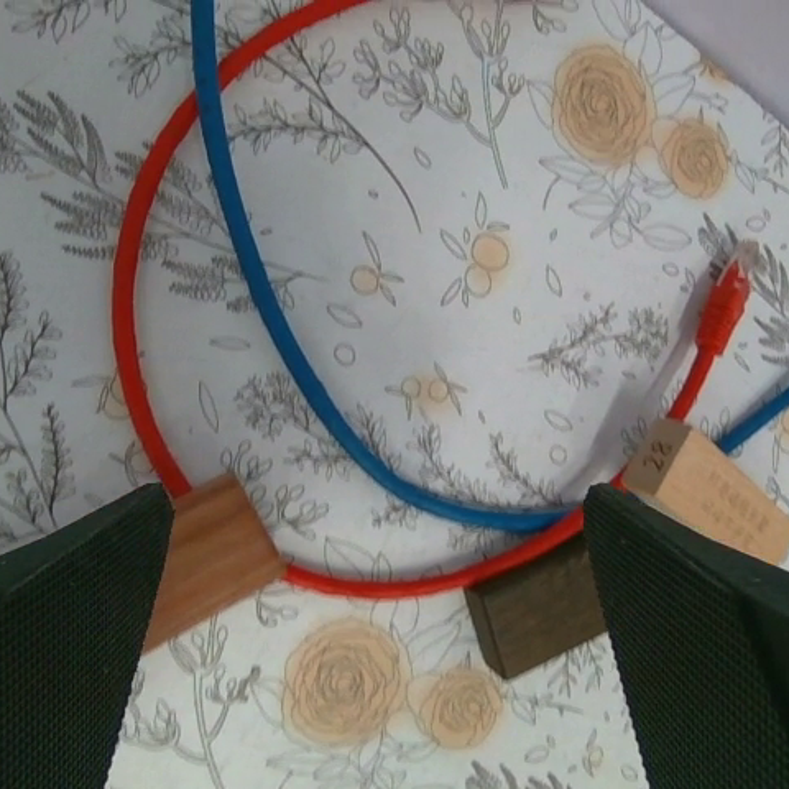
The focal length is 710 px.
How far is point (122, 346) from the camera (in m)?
0.184
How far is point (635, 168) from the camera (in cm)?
23.7
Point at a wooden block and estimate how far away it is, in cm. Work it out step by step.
Location: (533, 607)
Opposite edges: (519, 567), (560, 655)
Apparent size = sqrt((560 - 519)^2 + (655 - 567)^2) = 97 px
Real size ≈ 3.1 cm
Distance from the camera = focal length * real size / apparent size = 710 * 3.1 / 97 = 22.7 cm
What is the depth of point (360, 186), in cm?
20.7
